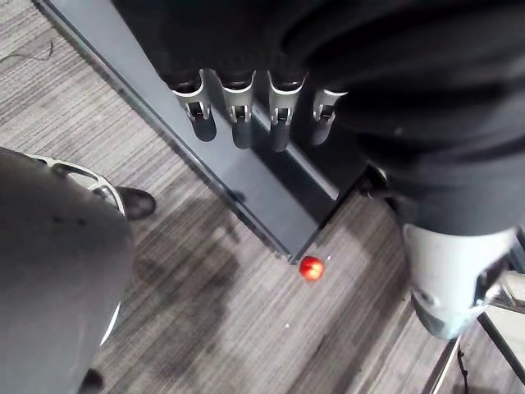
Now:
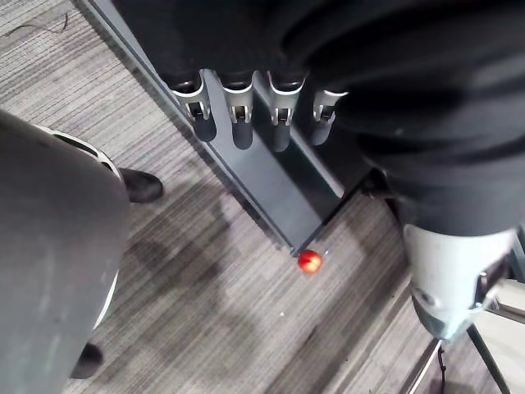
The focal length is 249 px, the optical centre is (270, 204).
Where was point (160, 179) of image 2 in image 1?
[152, 194]
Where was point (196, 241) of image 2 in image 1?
[192, 255]
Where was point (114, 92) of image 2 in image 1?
[101, 112]
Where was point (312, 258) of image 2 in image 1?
[314, 265]
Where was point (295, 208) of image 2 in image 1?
[290, 213]
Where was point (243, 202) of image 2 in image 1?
[237, 212]
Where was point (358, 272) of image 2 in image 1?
[363, 276]
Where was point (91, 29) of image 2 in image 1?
[76, 54]
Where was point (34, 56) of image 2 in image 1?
[22, 83]
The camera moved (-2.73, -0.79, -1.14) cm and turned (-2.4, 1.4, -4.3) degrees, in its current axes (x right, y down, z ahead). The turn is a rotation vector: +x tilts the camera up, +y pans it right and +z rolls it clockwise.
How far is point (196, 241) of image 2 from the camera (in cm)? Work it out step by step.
Same point in image 1: (192, 255)
Lens distortion: small
Without the rotation = (192, 255) rotated by (2.4, -1.4, 4.3) degrees = (183, 238)
Shift in x = 183 − 196 = -13 px
Pixels from centre = 183 − 270 = -87 px
Depth = (focal length × move right − pixels from centre × move ahead) ÷ shift = (249 × (-2.73) − (-87) × (-1.14)) ÷ (-13) = (-679.77 − 99.18) ÷ (-13) = -778.95 ÷ (-13) = 59.9 cm
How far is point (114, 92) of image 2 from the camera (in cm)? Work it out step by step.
Same point in image 1: (101, 112)
Lens distortion: small
Without the rotation = (101, 112) rotated by (2.4, -1.4, 4.3) degrees = (97, 85)
Shift in x = 97 − 114 = -17 px
Pixels from centre = 97 − 270 = -173 px
Depth = (focal length × move right − pixels from centre × move ahead) ÷ shift = (249 × (-2.73) − (-173) × (-1.14)) ÷ (-17) = (-679.77 − 197.22) ÷ (-17) = -876.99 ÷ (-17) = 51.6 cm
